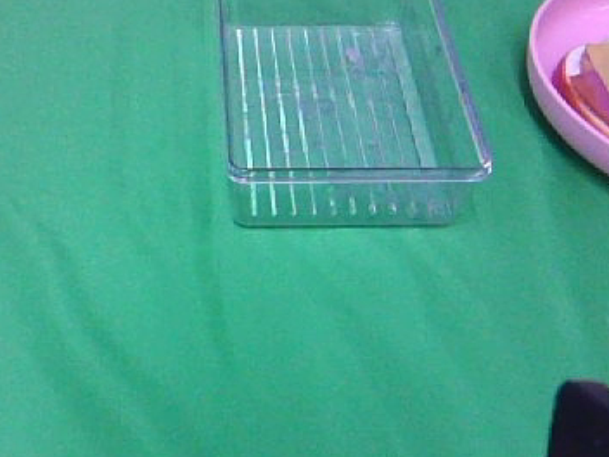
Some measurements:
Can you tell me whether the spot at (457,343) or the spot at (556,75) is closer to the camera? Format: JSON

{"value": "spot at (457,343)"}

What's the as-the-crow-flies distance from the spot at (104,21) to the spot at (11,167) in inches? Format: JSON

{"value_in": 5.5}

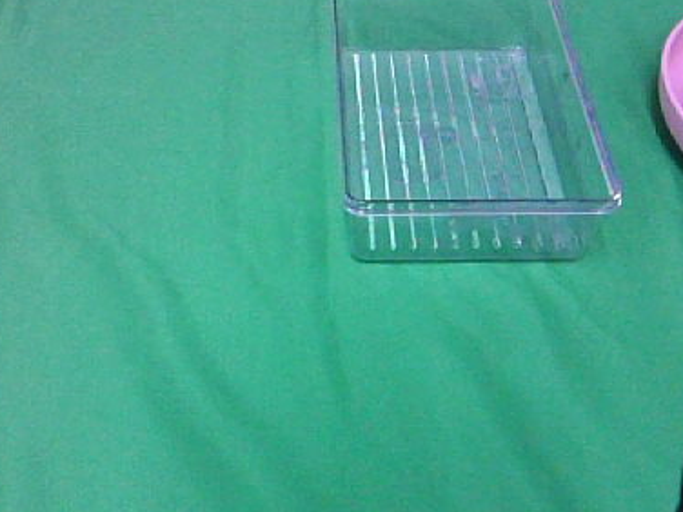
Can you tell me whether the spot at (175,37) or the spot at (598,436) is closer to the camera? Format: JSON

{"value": "spot at (598,436)"}

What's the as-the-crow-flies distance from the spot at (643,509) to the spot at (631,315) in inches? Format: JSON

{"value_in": 4.0}

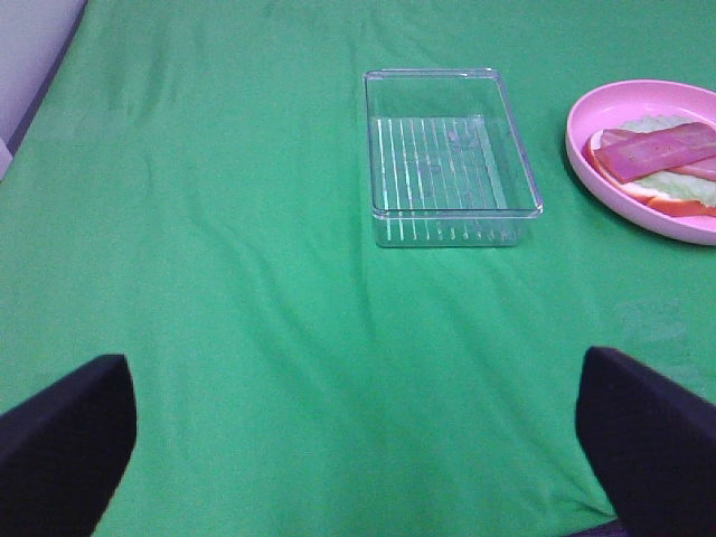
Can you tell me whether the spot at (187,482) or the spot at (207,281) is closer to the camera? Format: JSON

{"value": "spot at (187,482)"}

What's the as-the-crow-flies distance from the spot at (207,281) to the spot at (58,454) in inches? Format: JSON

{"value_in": 13.6}

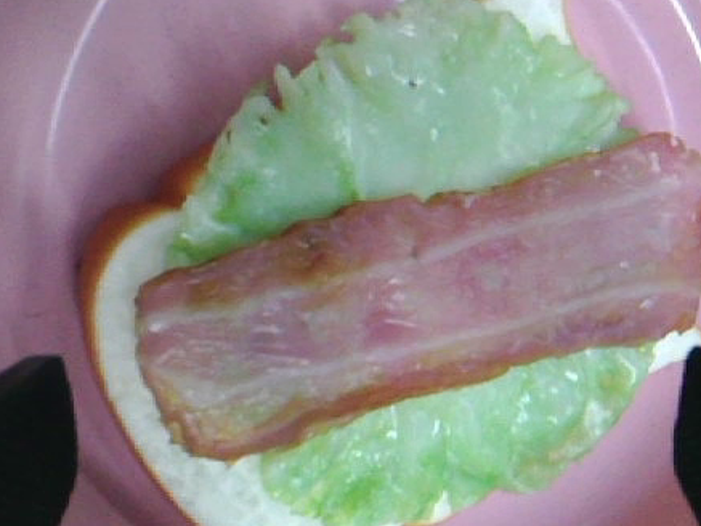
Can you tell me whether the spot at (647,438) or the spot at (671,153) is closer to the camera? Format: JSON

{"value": "spot at (671,153)"}

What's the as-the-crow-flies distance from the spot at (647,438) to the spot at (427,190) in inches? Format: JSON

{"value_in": 3.9}

